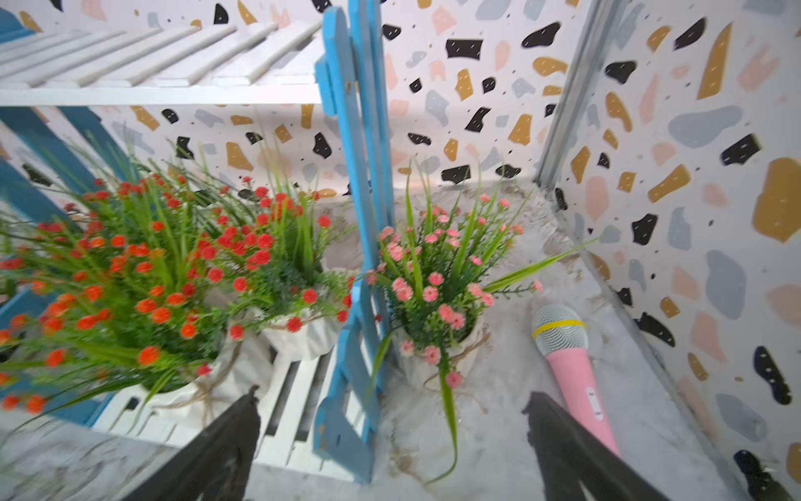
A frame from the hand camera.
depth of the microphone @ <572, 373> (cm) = 27
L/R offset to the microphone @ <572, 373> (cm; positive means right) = 17
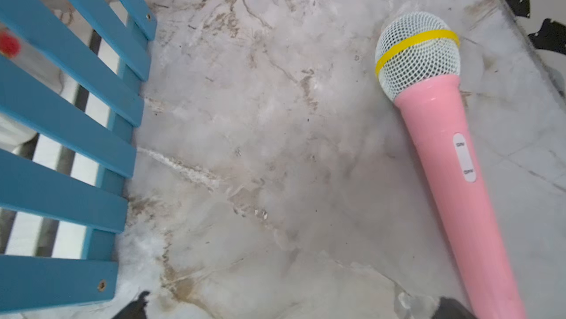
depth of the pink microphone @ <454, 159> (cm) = 16
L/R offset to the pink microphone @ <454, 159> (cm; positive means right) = 9
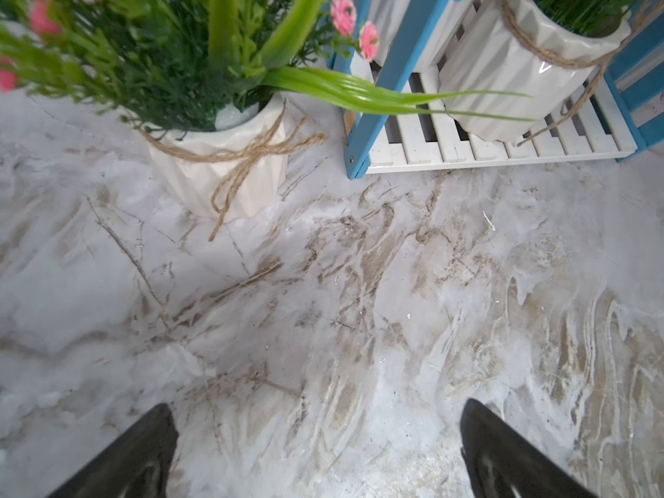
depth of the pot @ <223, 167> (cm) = 15
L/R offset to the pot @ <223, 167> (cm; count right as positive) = -5
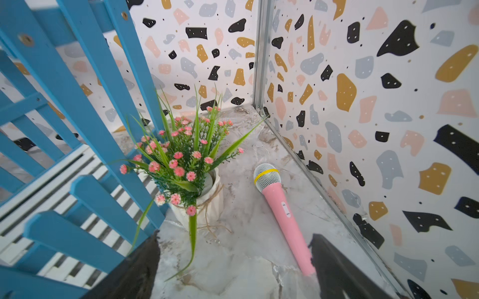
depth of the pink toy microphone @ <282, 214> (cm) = 28
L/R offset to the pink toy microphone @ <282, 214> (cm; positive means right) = 7
